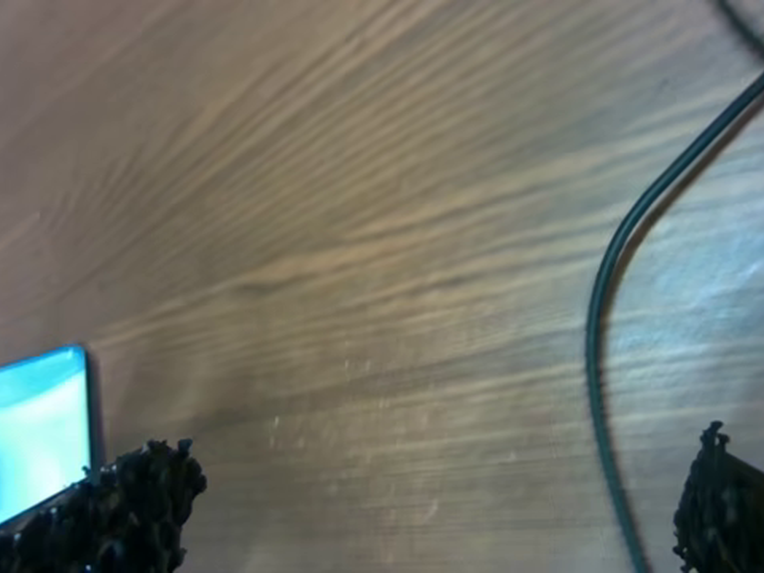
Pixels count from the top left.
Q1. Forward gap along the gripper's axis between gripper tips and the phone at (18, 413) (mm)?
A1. 214 millimetres

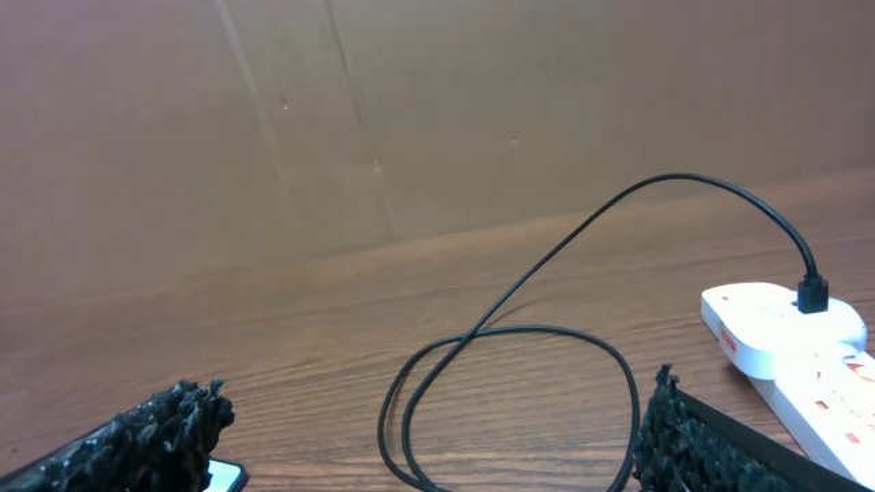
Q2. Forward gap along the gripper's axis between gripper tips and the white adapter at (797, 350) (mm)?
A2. 136 millimetres

